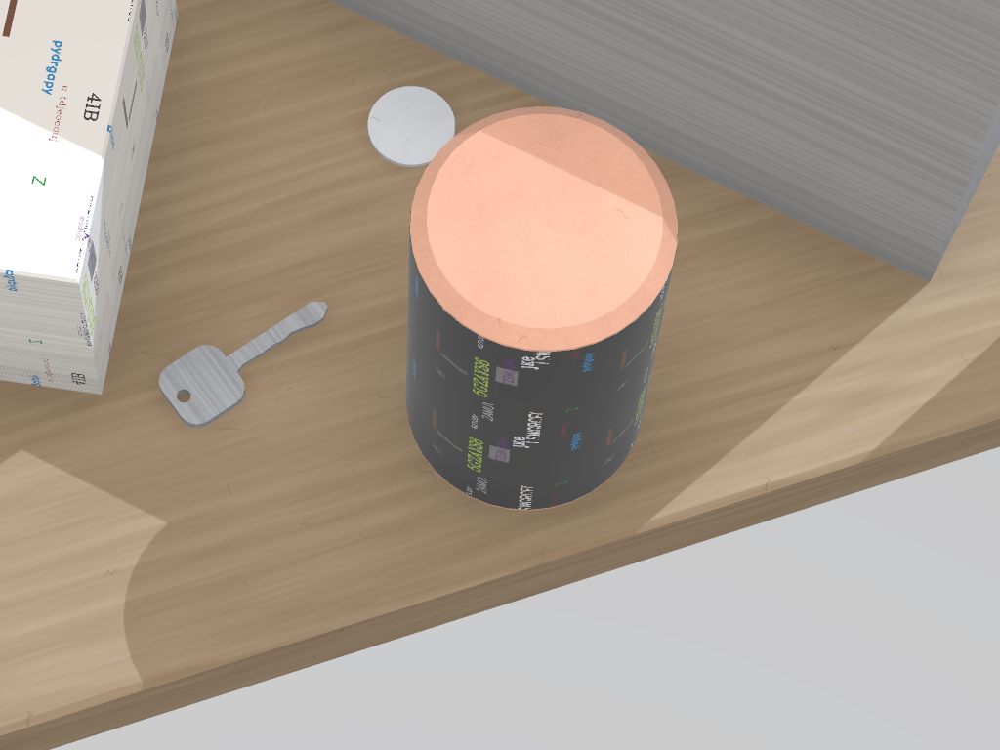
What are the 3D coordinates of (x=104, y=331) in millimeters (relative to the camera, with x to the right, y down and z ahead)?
(-108, -12, 902)

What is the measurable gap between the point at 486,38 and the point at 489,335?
0.165 meters

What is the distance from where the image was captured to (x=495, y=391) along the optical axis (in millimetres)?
827

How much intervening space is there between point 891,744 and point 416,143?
748 mm

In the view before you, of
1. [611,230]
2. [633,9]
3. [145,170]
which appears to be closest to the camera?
[611,230]

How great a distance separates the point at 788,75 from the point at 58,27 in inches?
7.63

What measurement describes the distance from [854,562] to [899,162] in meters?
0.787

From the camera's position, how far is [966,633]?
5.386 feet

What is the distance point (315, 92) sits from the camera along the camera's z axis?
3.129 ft

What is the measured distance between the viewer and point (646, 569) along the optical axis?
1648mm

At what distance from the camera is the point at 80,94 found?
0.864 meters

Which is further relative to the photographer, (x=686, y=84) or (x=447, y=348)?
(x=686, y=84)

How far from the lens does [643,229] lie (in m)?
0.806

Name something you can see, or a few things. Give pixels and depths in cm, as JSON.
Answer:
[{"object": "key", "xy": [221, 372], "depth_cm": 91.6}]

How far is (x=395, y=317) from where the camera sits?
928 mm

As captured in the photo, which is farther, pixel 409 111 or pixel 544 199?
pixel 409 111

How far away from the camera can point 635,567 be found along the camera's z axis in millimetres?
1649

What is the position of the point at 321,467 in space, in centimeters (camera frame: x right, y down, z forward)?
(-4.9, 2.5, 91.0)
